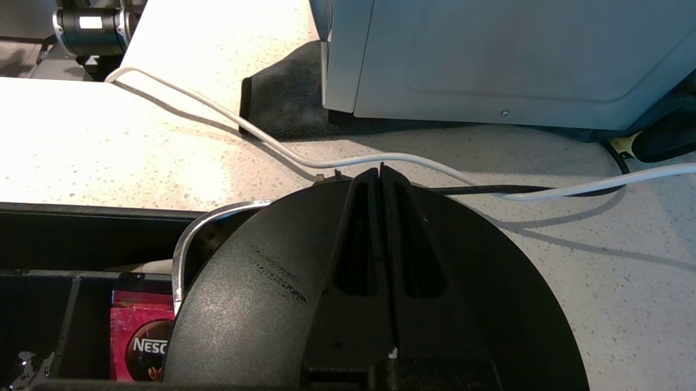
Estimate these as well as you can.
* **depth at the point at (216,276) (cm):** 10
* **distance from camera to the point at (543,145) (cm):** 40
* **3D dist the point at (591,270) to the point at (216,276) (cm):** 35
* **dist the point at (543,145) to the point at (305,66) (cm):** 27
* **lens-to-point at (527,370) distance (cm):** 10
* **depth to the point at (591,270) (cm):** 33
